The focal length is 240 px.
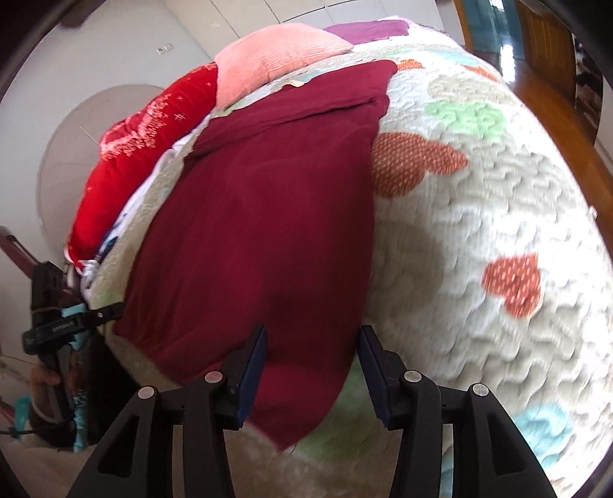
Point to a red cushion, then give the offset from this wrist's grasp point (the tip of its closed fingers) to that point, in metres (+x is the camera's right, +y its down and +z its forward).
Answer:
(134, 153), offset (-0.509, -0.373, 0.355)

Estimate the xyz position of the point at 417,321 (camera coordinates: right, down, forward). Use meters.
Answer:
(0.058, 0.028, 0.113)

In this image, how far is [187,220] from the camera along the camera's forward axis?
0.25 metres

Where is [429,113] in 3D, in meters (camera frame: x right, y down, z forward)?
(0.129, -0.166, 0.185)

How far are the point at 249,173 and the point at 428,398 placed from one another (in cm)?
24.4

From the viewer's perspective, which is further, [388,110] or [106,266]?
[106,266]

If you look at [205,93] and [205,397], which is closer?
[205,397]

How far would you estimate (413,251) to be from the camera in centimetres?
13.0

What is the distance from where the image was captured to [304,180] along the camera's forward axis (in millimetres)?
185

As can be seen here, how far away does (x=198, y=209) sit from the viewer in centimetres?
25.1

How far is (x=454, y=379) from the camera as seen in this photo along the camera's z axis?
93mm

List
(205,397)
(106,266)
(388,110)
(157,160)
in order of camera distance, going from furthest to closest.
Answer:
(157,160)
(106,266)
(388,110)
(205,397)

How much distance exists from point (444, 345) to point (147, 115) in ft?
2.88

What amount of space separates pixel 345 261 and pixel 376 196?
5.9cm

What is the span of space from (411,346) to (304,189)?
137 mm

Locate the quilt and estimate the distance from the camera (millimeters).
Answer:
(479, 192), 124 millimeters

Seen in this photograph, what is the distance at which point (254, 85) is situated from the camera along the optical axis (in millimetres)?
484

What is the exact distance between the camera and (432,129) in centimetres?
17.2

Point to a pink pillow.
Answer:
[268,58]

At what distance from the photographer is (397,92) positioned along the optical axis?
22.9 centimetres
